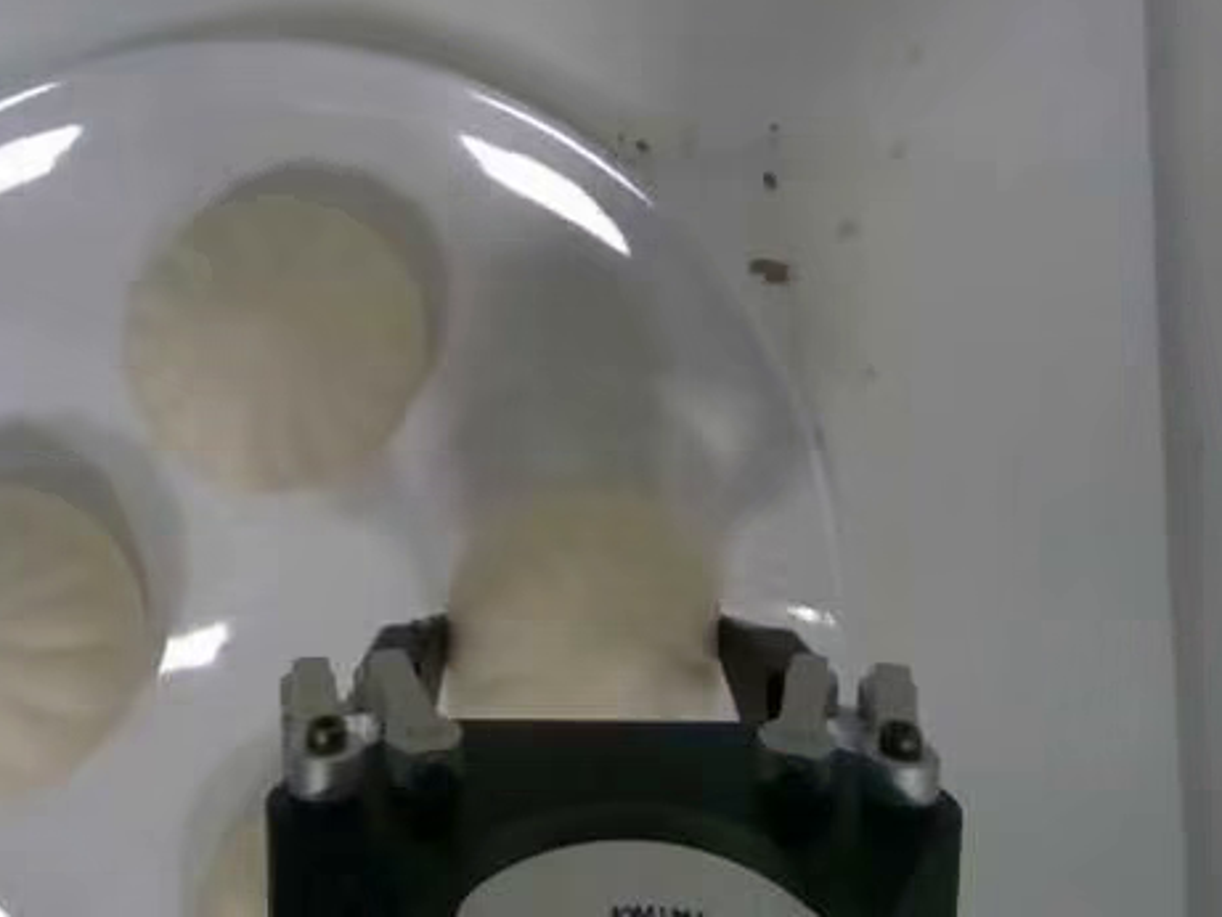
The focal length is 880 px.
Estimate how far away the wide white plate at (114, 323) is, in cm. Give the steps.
True span ≈ 18.5 cm
Edge pixels: (22, 89), (275, 730)
Span in the image = √((275 − 22)² + (730 − 89)²) = 689 px
Distance = focal length × true span ÷ span in the image = 880 × 18.5 ÷ 689 = 23.6 cm
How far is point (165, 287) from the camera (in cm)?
24.2
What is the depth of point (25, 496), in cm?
21.9
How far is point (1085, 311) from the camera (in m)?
0.301
